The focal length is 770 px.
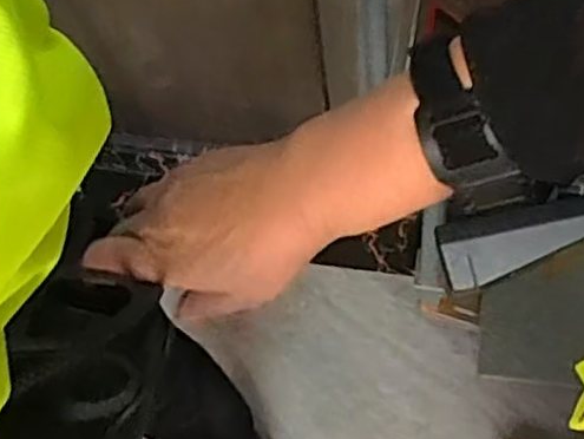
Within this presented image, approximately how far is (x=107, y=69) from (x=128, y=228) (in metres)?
1.13

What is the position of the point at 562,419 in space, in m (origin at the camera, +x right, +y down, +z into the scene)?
(0.416, 0.307, 1.177)

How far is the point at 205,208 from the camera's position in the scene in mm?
364

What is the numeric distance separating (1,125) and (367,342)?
43.66 inches

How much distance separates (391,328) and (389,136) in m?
1.01

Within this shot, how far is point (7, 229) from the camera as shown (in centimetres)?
22.5

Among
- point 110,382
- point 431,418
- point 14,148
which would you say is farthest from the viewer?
point 431,418

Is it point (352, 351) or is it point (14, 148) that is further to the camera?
point (352, 351)

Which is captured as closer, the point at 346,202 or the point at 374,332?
the point at 346,202

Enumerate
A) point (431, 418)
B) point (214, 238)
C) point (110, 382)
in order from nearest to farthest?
point (110, 382)
point (214, 238)
point (431, 418)

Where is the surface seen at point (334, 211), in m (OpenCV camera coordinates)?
(0.019, -0.004, 0.343)

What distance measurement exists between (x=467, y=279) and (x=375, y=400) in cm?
96.6

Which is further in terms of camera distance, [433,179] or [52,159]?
[433,179]

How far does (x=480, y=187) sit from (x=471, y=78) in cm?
4.8

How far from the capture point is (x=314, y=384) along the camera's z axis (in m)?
1.27

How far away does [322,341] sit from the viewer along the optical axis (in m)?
1.31

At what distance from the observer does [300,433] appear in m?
1.23

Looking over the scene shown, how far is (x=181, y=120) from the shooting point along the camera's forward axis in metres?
1.49

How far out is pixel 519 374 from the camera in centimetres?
112.7

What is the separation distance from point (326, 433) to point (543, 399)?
0.34 meters

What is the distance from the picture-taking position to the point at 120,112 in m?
1.49

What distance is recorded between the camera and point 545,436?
46.40 inches

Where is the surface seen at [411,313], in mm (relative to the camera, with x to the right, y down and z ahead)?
(202, 158, 1298)
